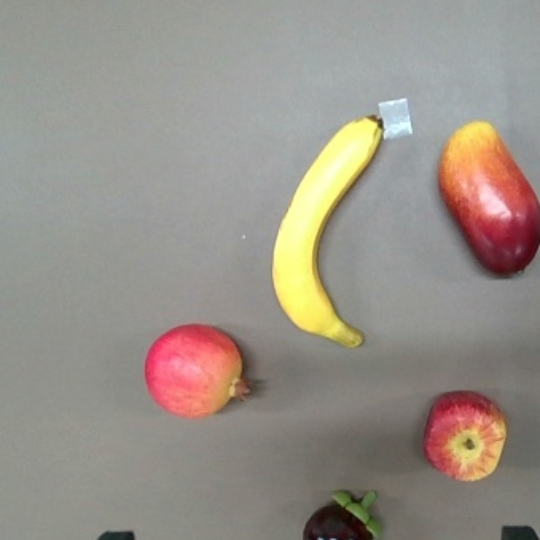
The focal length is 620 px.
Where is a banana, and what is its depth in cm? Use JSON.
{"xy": [344, 158], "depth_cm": 48.7}
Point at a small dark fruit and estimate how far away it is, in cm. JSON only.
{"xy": [341, 532], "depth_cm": 51.3}
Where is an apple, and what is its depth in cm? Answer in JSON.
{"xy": [464, 430], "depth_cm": 47.8}
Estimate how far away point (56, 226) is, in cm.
54.2
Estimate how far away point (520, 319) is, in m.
0.527
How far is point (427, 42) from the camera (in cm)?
49.8
